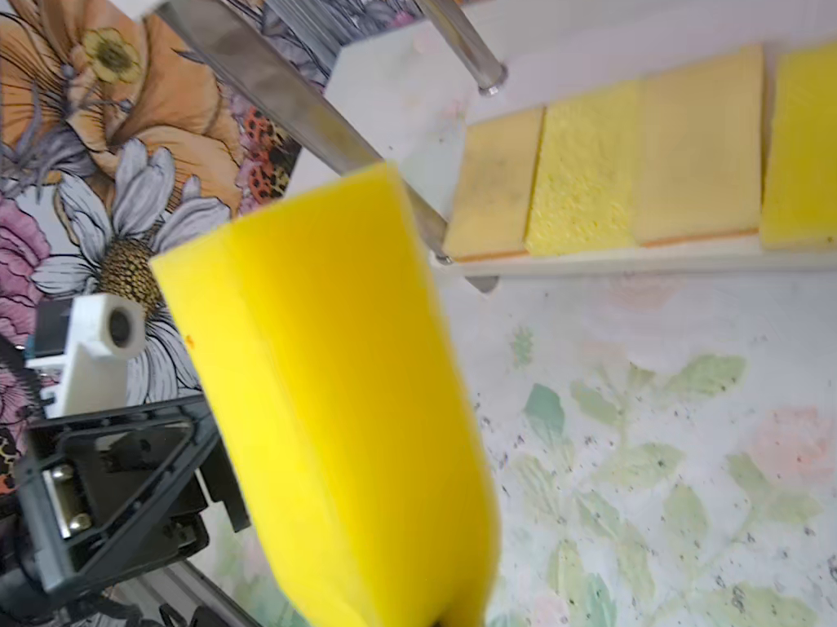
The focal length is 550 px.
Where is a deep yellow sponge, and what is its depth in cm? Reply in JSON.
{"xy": [303, 299], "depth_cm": 7.5}
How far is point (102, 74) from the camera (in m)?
0.641
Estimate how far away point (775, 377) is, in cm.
34.8
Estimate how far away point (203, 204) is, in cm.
74.7
